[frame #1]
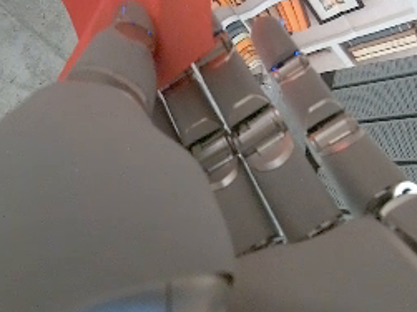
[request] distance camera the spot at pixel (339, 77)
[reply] Roughly 1.77 metres.
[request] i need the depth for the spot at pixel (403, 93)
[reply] I'd say 1.54 metres.
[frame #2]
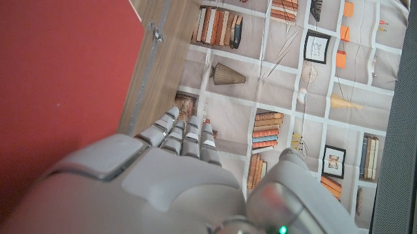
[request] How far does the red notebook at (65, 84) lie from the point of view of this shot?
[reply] 0.07 metres.
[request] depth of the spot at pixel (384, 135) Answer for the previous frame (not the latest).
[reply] The camera is 1.52 metres from the spot at pixel (384, 135).
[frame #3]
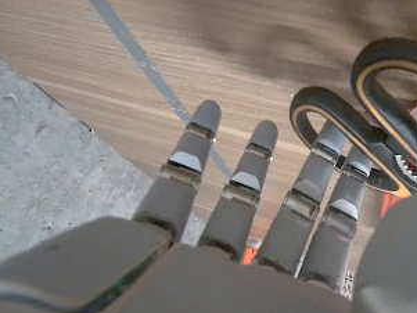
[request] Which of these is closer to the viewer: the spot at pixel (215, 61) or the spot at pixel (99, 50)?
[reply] The spot at pixel (215, 61) sits closer.
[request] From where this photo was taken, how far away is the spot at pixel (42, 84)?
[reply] The camera is 0.44 metres from the spot at pixel (42, 84).
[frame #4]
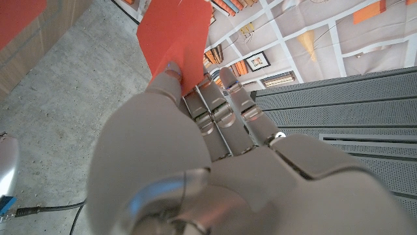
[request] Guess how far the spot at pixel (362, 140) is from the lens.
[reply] Its depth is about 1.04 metres.
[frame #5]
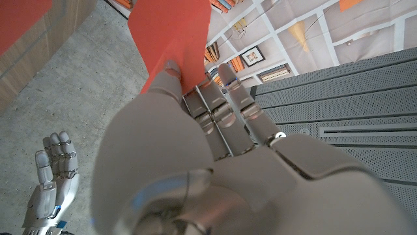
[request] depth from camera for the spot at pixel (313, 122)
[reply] It's 1.26 metres away.
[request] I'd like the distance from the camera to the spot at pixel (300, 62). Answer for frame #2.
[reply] I'd say 0.56 metres.
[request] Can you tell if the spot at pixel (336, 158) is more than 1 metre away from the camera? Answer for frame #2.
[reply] no
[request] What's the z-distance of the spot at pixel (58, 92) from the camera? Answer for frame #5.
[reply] I'd estimate 0.63 metres.
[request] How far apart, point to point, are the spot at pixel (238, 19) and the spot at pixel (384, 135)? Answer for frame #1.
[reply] Looks like 0.93 metres.
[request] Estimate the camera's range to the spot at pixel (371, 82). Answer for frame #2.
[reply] Roughly 0.59 metres from the viewpoint.
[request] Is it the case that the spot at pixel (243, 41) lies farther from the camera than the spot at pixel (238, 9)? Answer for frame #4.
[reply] yes
